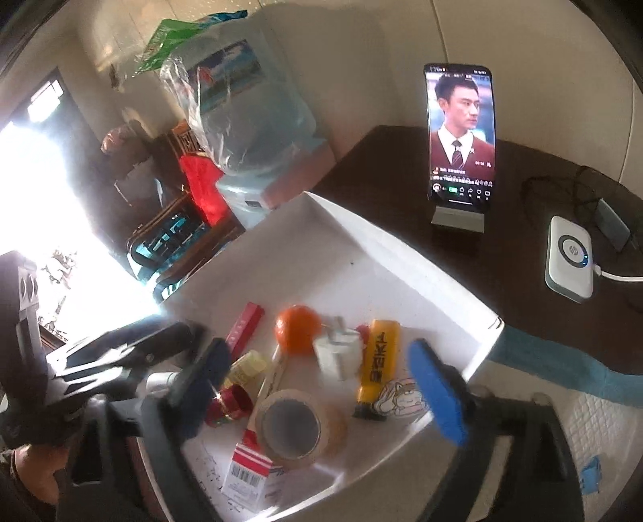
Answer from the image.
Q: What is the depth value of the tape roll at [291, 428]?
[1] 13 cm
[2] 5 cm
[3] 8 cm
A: [1] 13 cm
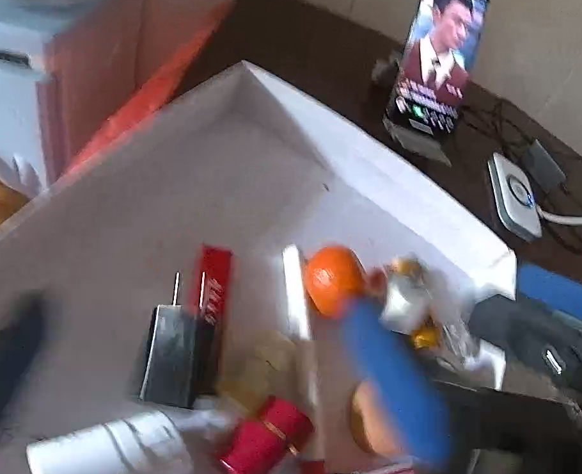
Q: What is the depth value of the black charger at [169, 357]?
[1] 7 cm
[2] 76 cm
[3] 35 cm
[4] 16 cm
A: [4] 16 cm
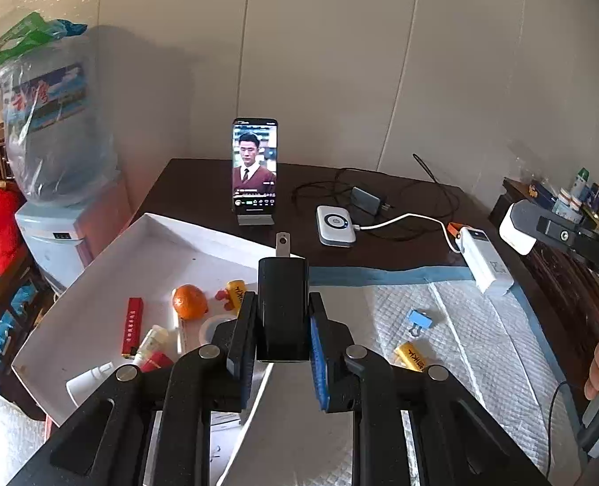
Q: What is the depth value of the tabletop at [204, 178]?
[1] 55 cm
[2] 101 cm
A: [1] 55 cm
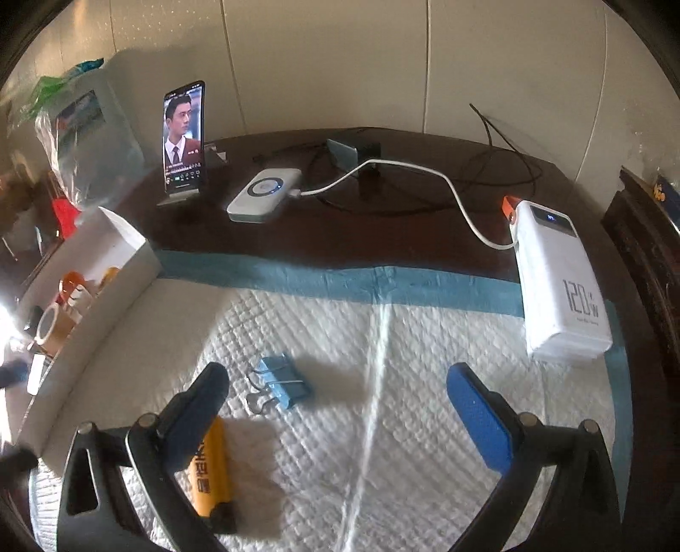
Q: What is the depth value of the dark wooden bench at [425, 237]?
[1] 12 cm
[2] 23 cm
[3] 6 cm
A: [2] 23 cm
